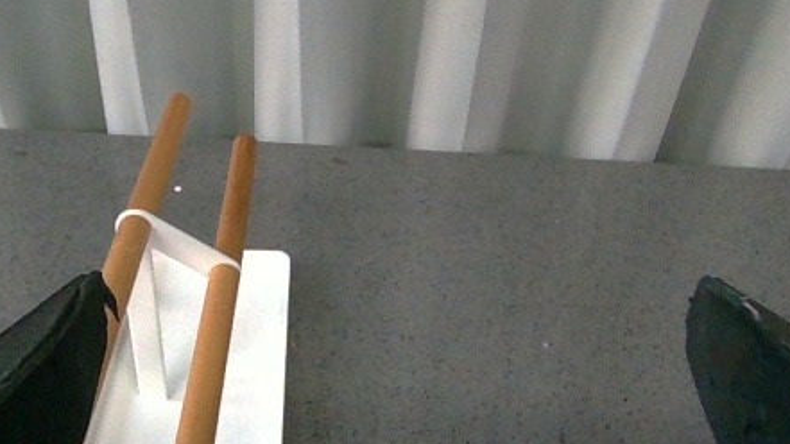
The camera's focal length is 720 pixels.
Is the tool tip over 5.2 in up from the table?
yes
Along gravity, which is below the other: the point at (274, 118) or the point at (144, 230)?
the point at (274, 118)
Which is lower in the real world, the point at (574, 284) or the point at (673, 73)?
the point at (574, 284)
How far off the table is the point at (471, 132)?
0.9 in
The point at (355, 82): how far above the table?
2.5 in
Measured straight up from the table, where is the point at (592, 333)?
0.0 in
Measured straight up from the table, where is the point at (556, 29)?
4.6 in
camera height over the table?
13.3 in
